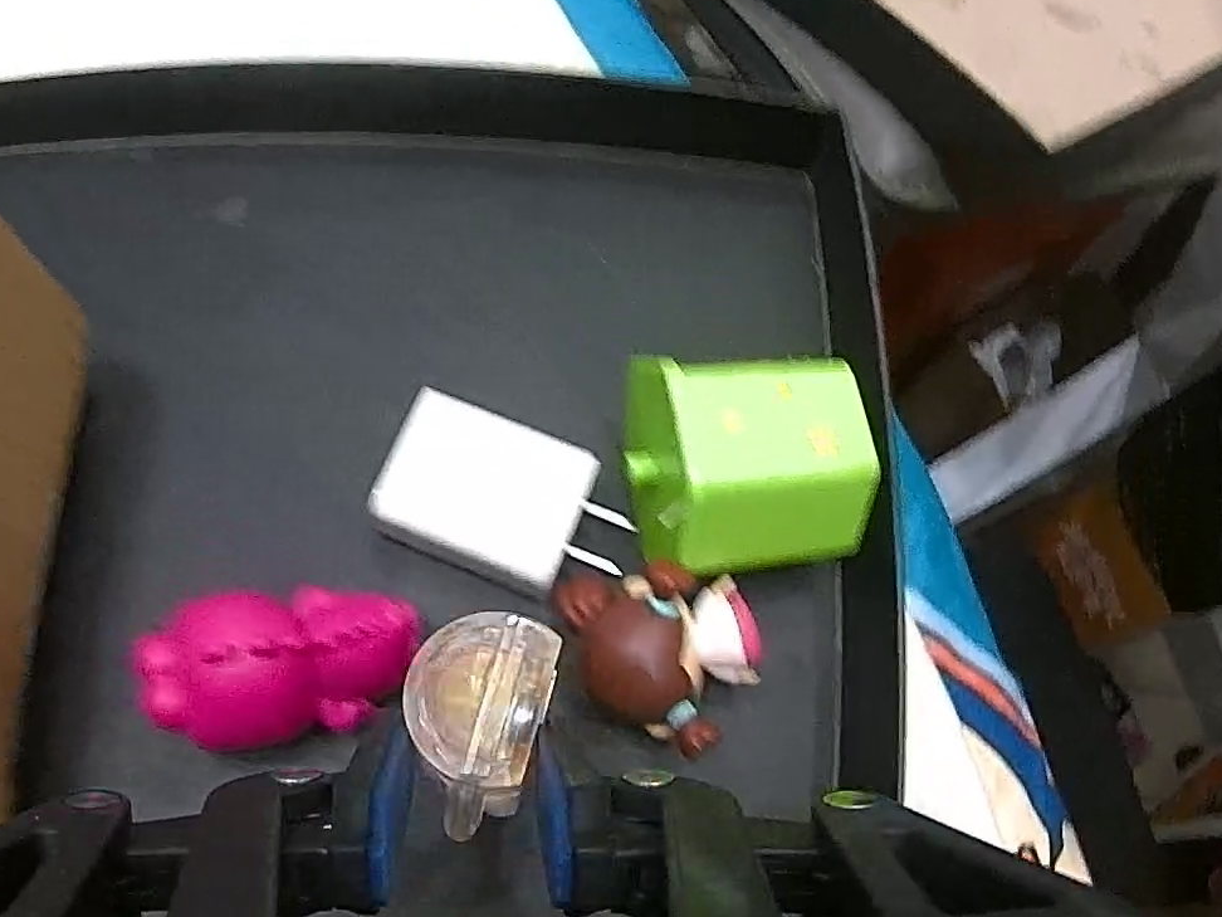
<question>Is the green block seen at 753,461 over 4.8 inches across?</question>
<answer>No.</answer>
<question>Using the green block seen at 753,461 as the anchor, say whether the white charger is right or left of it in the image.</question>
<answer>left</answer>
<question>Given that the pink toy won't move, must the brown doll go left or right to reach it?</question>
<answer>left</answer>
<question>In the wrist camera image, does the green block seen at 753,461 need to be moved right or left to be at the tray seen at 326,284?</question>
<answer>left</answer>
<question>Answer up or down. In the frame, which way is the tray seen at 326,284 from the green block seen at 753,461?</question>
<answer>up</answer>
<question>Vertical direction only, in the image: which way is the pink toy from the green block seen at 753,461, up or down?</question>
<answer>down</answer>
<question>quick one: in the image, would the tray seen at 326,284 go down or up to get to the white charger?</question>
<answer>down</answer>
<question>On the screen, which way vertically is the tray seen at 326,284 from the brown doll? Up or down?</question>
<answer>up</answer>
